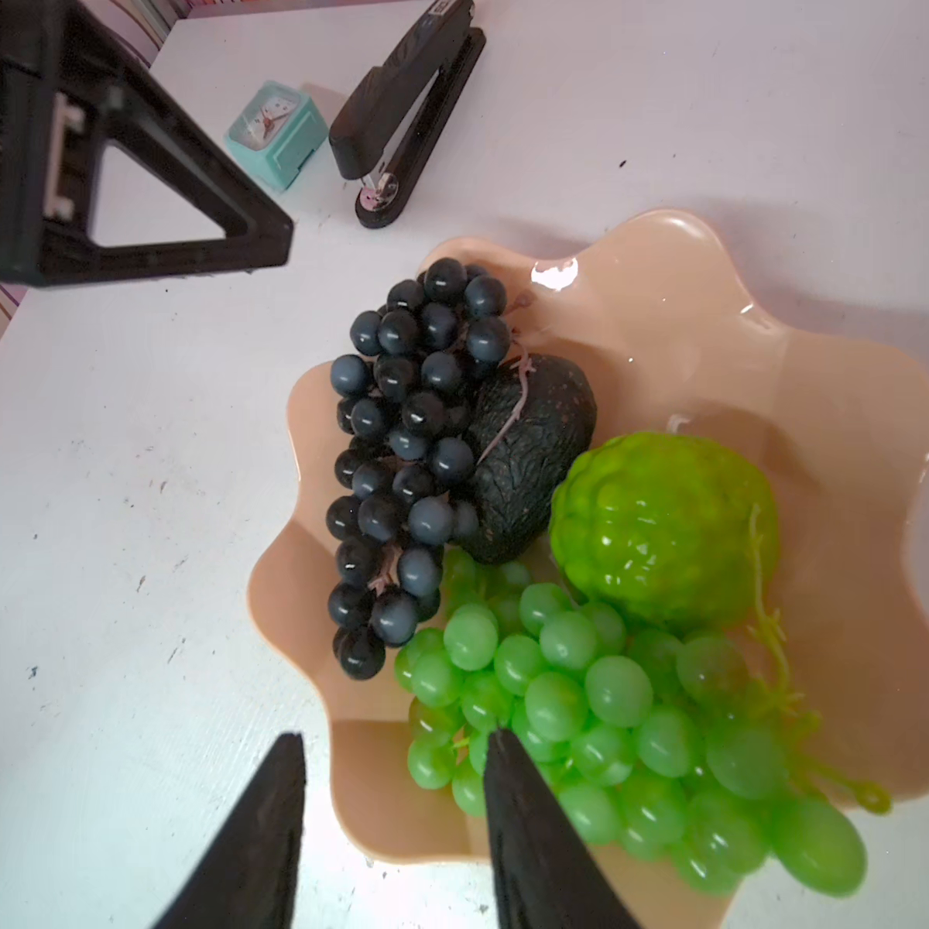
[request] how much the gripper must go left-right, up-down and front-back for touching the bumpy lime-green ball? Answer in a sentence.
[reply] Travel 0.086 m right, 0.002 m up and 0.082 m forward.
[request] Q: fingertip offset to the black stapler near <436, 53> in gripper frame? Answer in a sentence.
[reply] Move the gripper 0.032 m right, 0.158 m up and 0.355 m forward.
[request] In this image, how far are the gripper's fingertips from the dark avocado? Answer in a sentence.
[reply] The fingertips are 0.138 m from the dark avocado.
